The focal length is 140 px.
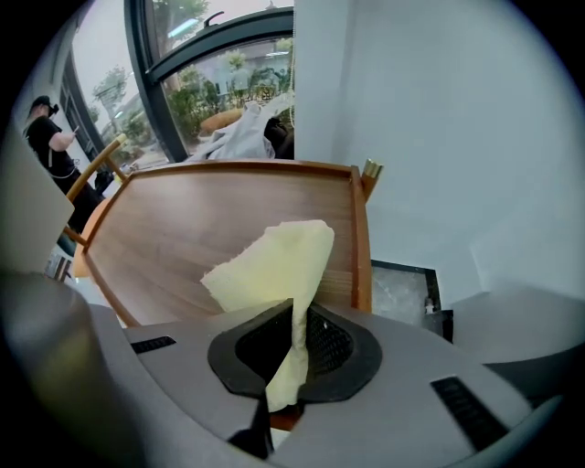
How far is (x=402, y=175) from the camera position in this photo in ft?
1.068

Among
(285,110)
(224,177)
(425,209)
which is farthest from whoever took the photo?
(285,110)

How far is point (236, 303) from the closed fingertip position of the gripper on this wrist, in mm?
56

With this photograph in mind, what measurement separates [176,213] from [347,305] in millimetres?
259

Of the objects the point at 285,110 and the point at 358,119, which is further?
the point at 285,110

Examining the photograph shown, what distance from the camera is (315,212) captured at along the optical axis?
0.163 m

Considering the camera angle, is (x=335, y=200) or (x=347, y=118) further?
(x=347, y=118)

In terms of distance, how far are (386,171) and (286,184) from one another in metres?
0.319

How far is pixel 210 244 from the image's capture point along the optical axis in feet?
0.478

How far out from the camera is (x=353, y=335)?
0.060m

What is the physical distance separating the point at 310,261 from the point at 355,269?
0.149 ft

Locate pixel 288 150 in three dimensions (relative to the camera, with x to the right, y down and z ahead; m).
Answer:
(-0.037, -0.318, 0.487)

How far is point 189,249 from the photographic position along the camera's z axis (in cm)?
14.3

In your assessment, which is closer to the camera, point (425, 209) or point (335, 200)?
point (335, 200)

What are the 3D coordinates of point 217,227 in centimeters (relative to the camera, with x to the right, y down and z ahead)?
(-10.1, -0.7, 15.8)

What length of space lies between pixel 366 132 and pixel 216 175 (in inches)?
13.39

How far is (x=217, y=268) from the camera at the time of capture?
132 millimetres

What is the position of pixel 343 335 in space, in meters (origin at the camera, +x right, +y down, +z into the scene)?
(0.025, 0.057, 0.064)

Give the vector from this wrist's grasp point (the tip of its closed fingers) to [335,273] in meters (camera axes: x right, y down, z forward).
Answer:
(0.042, -0.014, 0.018)

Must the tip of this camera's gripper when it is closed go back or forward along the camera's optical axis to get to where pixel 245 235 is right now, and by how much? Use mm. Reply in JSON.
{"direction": "forward", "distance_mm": 44}

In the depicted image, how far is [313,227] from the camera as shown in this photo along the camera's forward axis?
0.104 m

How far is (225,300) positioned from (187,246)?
0.086 m

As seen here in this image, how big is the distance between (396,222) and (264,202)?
1.751ft

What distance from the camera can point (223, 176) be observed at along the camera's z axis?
0.687 ft

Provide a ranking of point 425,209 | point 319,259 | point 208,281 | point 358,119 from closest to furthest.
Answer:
point 319,259, point 208,281, point 358,119, point 425,209

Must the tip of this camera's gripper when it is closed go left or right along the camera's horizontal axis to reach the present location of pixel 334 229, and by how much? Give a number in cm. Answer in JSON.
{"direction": "right", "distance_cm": 4.7}

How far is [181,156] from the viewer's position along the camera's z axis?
729 millimetres
